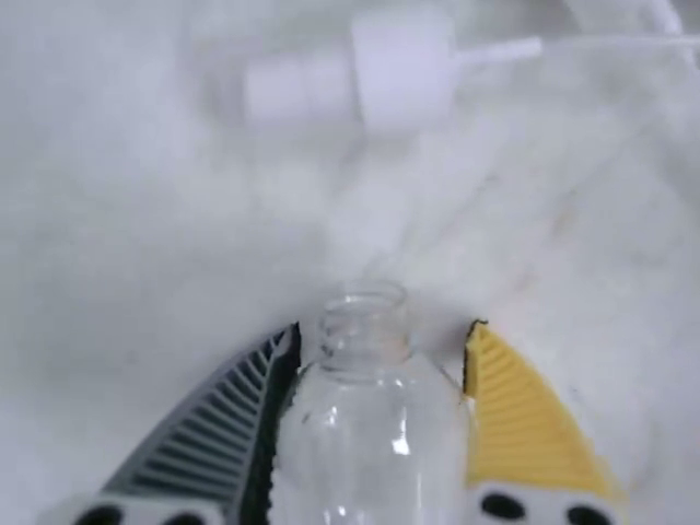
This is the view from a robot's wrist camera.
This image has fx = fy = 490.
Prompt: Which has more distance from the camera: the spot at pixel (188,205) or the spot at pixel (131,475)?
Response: spot at pixel (188,205)

